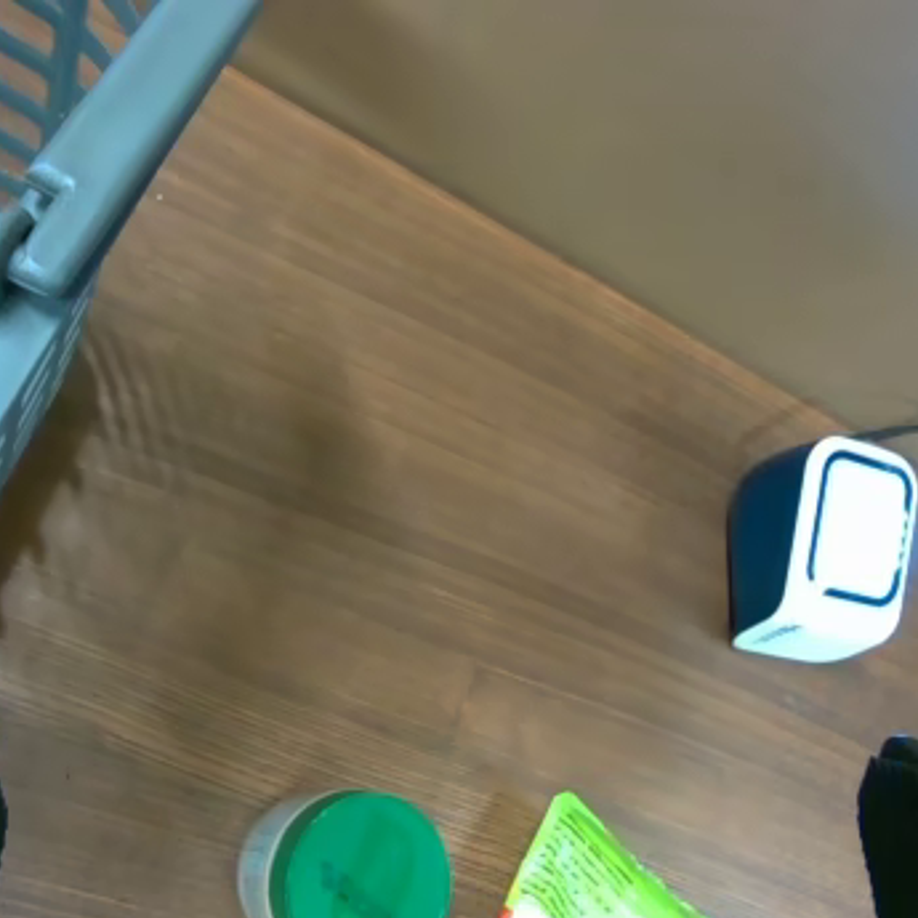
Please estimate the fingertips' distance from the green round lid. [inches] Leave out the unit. 9.9
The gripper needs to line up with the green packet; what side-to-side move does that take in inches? 2.9 right
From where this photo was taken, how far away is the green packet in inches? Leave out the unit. 16.3
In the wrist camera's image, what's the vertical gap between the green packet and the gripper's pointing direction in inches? 11.6 down
